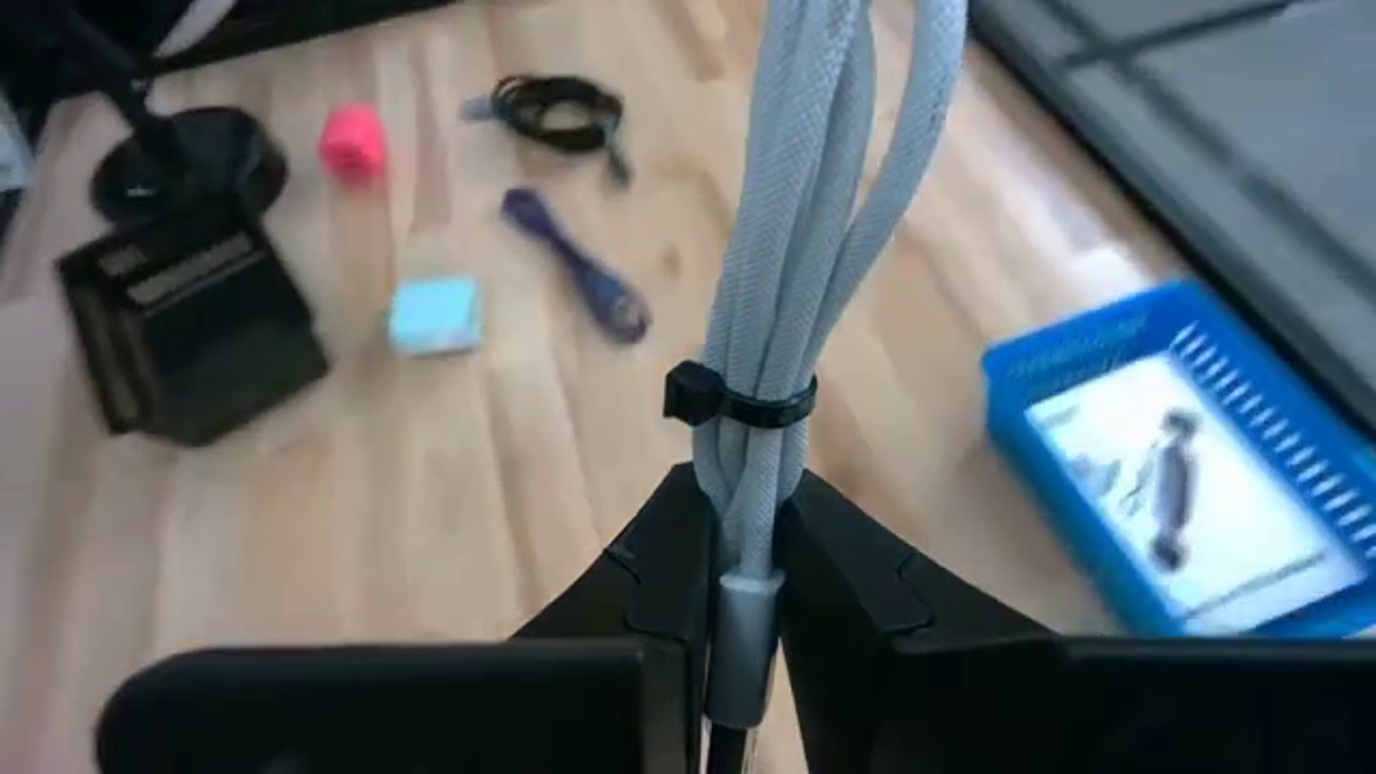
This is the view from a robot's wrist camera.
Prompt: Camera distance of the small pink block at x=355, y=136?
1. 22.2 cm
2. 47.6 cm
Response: 2. 47.6 cm

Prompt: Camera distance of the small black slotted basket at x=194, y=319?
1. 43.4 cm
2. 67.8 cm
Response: 1. 43.4 cm

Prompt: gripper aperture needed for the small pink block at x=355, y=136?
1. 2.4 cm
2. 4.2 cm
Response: 2. 4.2 cm

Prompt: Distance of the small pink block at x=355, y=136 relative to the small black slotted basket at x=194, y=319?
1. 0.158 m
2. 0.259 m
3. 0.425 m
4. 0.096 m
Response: 1. 0.158 m

